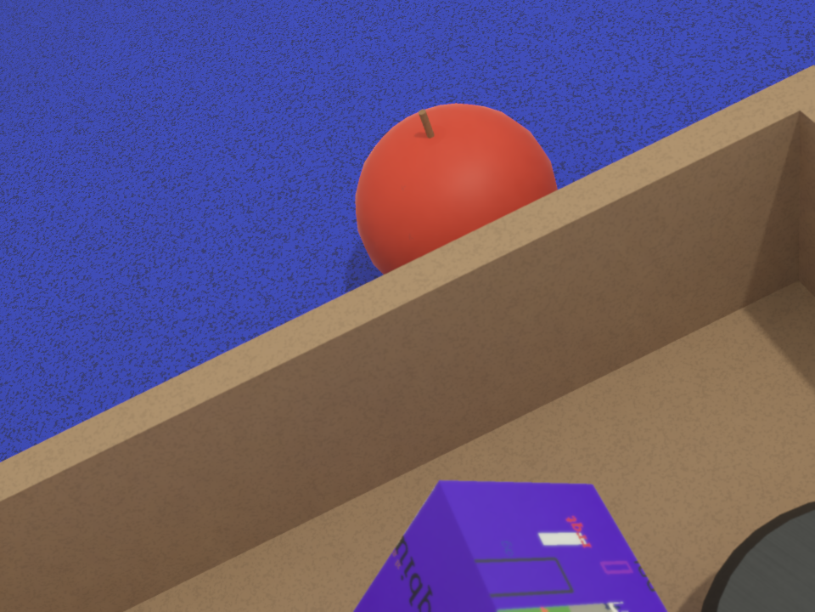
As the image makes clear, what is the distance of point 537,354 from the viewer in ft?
0.951

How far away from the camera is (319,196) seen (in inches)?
16.29

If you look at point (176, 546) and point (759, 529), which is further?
point (176, 546)

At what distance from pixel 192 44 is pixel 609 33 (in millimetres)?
236

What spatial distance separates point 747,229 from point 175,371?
21.8 cm

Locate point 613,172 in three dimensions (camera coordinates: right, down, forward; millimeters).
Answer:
(57, -37, 264)

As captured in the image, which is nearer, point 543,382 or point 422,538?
point 422,538

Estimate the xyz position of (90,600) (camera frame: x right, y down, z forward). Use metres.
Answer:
(-0.099, 0.092, 0.298)

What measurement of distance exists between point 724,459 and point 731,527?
0.071ft

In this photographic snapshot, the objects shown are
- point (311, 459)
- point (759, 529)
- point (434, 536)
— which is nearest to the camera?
point (434, 536)

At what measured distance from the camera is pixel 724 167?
26.2cm

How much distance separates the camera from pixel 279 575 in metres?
0.299

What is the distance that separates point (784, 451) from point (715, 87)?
17.0 centimetres

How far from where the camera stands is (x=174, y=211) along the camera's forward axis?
0.438m

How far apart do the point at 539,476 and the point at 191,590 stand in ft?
0.384

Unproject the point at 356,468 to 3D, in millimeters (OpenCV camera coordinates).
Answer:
(-16, 51, 298)

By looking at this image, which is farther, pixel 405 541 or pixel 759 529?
pixel 759 529

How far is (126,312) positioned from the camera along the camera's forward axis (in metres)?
0.404

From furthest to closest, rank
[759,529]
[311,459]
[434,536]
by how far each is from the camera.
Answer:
[311,459] → [759,529] → [434,536]

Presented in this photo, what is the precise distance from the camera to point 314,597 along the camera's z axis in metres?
0.290

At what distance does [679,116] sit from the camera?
37.8cm

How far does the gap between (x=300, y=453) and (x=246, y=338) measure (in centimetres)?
9.9

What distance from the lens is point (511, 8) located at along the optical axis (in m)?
0.459
